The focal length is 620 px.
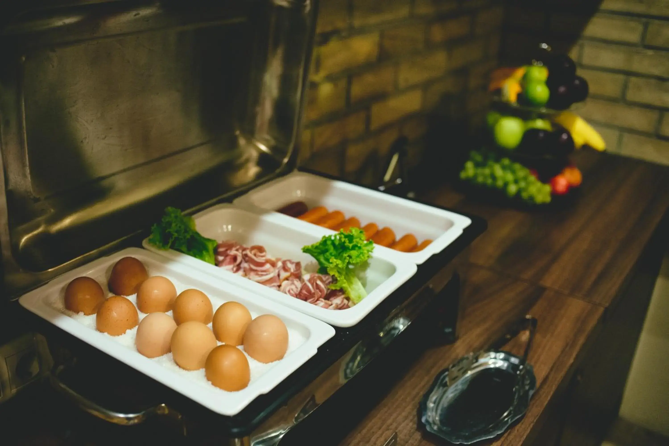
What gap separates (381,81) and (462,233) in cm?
67

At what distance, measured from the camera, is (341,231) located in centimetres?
95

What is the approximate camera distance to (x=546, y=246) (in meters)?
1.44

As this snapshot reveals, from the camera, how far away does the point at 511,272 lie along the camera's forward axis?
4.37 ft

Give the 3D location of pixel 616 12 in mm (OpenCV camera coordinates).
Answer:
(857, -641, 1893)

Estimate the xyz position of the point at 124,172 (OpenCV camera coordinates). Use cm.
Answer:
(-33, -8, 96)

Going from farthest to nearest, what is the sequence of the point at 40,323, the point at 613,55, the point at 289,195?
the point at 613,55 > the point at 289,195 > the point at 40,323

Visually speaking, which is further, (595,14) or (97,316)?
(595,14)

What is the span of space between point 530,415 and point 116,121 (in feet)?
2.47

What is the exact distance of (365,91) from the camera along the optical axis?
1.51m

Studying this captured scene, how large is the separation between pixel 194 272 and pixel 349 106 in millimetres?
726

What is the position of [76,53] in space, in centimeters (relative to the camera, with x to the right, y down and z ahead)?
(-34, -22, 82)

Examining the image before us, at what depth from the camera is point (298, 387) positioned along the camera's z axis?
68 cm

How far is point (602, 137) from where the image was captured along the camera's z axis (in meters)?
2.03

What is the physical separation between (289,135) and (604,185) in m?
1.03

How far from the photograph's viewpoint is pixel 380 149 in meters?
1.64

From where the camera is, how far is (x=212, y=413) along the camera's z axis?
0.62m

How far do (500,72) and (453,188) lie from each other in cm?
35

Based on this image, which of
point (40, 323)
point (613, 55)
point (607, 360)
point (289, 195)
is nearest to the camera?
point (40, 323)

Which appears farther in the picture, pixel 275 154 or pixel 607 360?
pixel 607 360

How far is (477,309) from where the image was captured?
1.20 m

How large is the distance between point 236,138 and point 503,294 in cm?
61

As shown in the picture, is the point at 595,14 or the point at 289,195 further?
the point at 595,14
